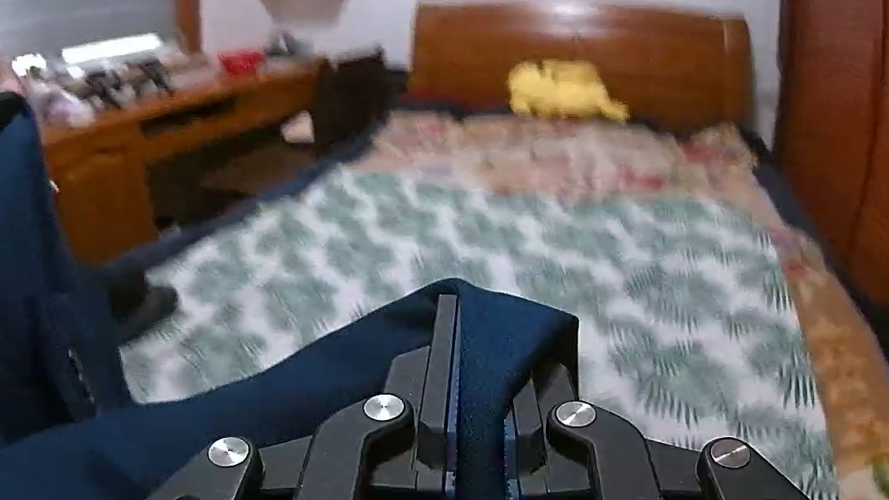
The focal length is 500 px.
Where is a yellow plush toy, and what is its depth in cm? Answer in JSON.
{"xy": [544, 89], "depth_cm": 186.6}
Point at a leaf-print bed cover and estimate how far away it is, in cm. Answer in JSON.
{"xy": [717, 322], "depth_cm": 69.9}
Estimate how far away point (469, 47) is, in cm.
213.0
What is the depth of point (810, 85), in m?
1.278
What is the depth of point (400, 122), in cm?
193.6
